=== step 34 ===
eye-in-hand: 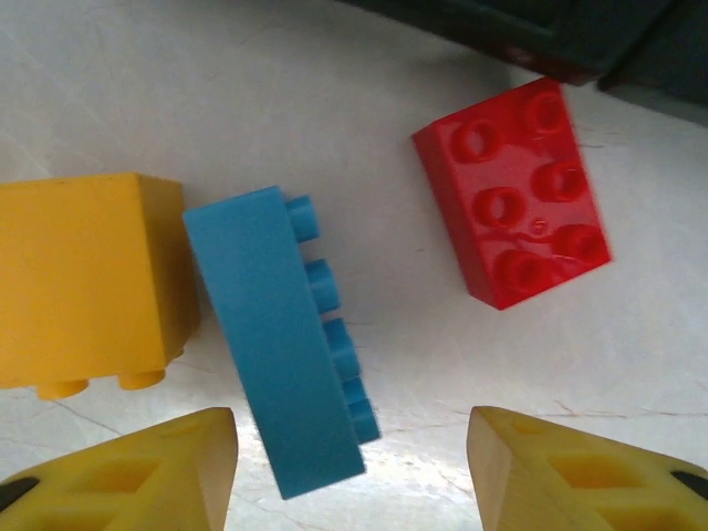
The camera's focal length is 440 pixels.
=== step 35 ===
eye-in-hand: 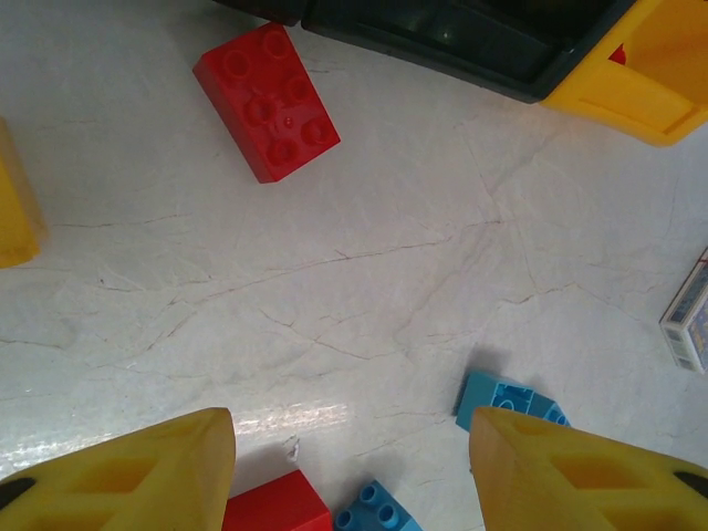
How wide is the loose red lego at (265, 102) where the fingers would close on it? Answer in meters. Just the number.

0.034

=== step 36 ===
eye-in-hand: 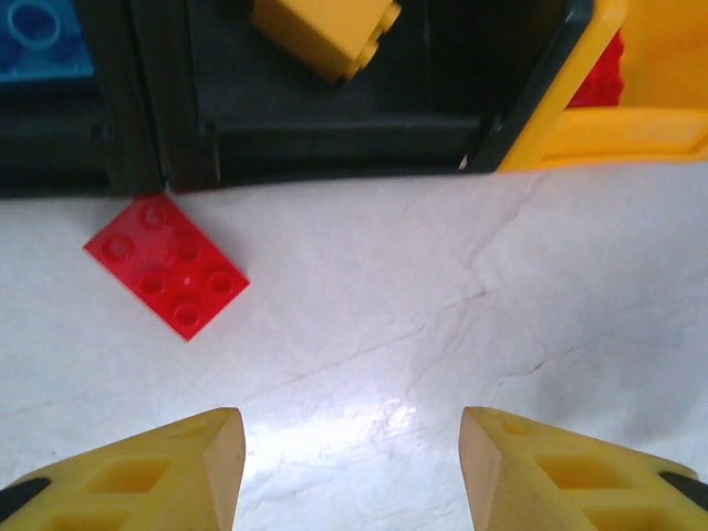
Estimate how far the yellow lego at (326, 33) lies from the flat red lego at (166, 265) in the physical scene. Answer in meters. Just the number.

0.096

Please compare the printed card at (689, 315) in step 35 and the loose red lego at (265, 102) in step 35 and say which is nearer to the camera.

loose red lego

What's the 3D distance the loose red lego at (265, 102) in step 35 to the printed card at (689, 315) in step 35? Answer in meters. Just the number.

0.355

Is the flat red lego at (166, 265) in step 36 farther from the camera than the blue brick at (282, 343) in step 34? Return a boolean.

True

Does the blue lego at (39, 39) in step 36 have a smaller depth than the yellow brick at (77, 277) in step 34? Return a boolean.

False

